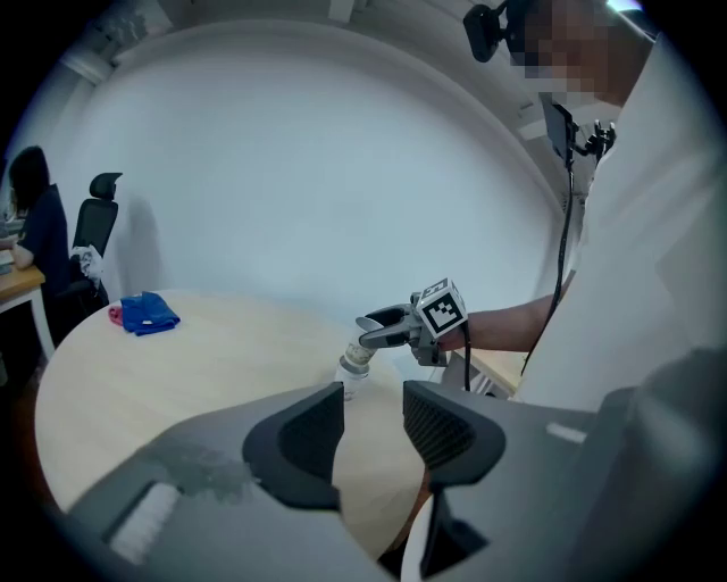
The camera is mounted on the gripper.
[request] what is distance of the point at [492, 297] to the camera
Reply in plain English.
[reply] 123.3 cm.
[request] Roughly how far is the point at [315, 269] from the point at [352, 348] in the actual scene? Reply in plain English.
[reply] They're about 66.7 cm apart.
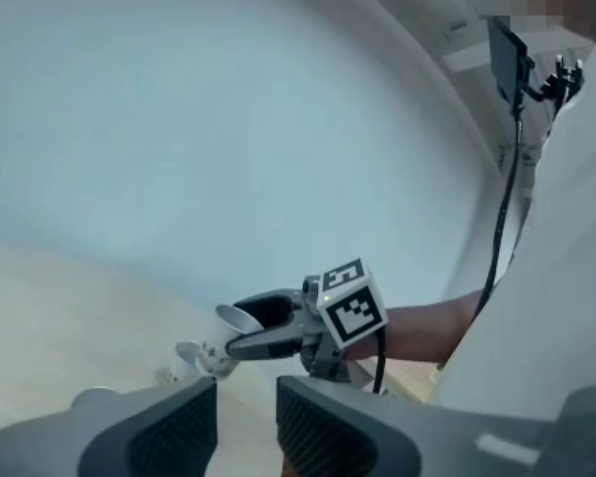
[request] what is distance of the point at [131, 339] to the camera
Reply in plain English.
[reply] 40.3 cm.
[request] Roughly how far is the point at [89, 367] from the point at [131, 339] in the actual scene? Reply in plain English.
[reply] They're about 13.6 cm apart.
